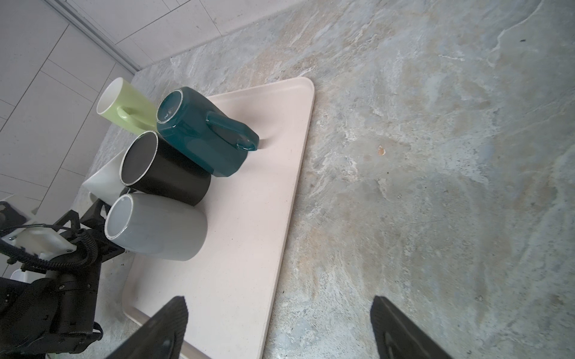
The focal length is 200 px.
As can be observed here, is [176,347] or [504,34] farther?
[504,34]

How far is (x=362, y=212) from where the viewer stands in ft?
0.74

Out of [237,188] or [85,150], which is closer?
[237,188]

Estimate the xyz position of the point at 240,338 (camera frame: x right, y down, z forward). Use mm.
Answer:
(-44, 161, 236)

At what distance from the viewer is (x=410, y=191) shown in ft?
0.69

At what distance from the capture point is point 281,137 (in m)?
0.31

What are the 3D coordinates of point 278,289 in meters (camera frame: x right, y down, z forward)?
(0.001, 0.109, 0.238)

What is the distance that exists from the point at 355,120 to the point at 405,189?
0.11m

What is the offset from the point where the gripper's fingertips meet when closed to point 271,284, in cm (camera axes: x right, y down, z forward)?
(-0.9, 5.4, 14.4)

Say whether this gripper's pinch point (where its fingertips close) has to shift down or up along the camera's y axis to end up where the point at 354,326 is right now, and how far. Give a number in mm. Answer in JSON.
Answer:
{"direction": "down", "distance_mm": 71}

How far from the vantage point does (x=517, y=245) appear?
0.16 meters

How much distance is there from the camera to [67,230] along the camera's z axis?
27.5cm

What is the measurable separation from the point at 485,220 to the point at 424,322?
9.9cm

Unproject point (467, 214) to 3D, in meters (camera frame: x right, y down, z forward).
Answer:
(0.173, 0.021, 0.184)

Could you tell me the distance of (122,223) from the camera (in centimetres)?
24.8

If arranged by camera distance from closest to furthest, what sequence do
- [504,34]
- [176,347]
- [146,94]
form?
1. [176,347]
2. [504,34]
3. [146,94]

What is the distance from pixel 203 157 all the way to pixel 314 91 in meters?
0.19

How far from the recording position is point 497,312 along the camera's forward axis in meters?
0.16

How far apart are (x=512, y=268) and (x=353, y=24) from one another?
355 millimetres

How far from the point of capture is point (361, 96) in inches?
10.84

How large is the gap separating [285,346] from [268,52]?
456mm

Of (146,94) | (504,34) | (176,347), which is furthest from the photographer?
(146,94)

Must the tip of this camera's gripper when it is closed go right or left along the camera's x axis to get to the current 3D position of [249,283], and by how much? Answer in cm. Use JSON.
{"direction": "left", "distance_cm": 3.8}

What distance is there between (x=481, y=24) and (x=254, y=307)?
0.41 m

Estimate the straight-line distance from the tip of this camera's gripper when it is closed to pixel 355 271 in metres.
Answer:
0.14

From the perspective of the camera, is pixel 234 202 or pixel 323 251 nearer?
pixel 323 251

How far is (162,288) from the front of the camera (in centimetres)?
31.7
